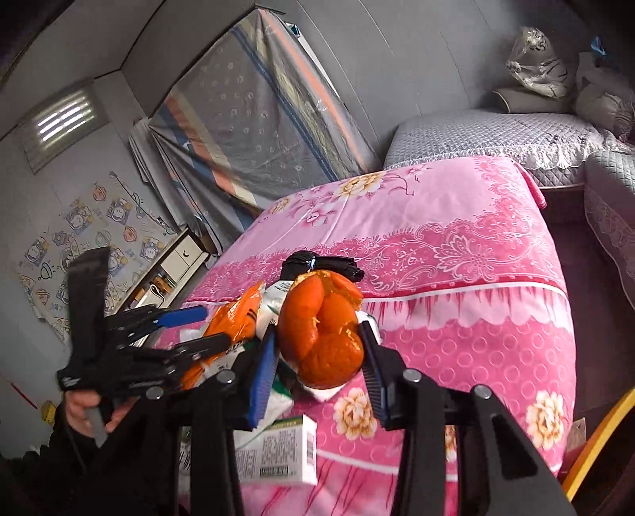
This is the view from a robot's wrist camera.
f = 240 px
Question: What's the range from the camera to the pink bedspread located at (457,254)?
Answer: The camera is 25.9 centimetres from the pink bedspread located at (457,254).

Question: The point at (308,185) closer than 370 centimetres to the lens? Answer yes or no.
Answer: yes

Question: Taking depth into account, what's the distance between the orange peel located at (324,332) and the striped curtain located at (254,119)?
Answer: Roughly 162.3 centimetres.

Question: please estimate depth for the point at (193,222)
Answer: Roughly 227.7 centimetres.

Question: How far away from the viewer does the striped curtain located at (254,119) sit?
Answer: Its depth is about 131.6 centimetres.

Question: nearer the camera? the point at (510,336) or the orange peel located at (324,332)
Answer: the orange peel located at (324,332)

